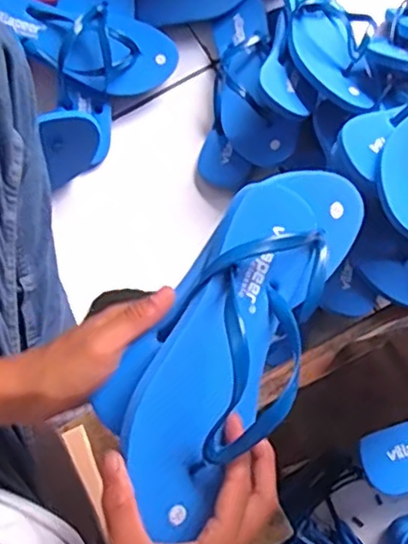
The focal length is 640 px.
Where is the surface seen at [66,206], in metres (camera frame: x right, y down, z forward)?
(-0.169, -0.083, 0.796)

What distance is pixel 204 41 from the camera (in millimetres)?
813

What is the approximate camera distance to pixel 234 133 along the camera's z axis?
0.765 m

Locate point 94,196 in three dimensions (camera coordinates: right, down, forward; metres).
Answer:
(-0.135, -0.094, 0.796)

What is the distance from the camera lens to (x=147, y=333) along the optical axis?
1.416 ft

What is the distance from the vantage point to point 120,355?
0.419 m

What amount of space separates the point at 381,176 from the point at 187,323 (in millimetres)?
257

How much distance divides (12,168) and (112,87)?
350 millimetres

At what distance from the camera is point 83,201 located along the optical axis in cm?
79.4

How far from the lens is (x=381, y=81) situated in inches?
26.61

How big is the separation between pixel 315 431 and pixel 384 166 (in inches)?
9.49

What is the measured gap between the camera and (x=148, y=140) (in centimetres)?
79.6

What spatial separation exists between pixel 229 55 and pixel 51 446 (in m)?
0.488

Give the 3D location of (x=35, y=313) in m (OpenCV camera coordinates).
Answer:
(-0.146, 0.035, 0.571)

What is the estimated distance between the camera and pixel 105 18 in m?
0.740

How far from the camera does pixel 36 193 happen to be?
523 mm

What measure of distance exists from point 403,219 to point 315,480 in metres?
0.295

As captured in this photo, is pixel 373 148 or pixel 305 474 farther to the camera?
pixel 305 474

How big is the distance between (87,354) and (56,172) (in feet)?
1.232
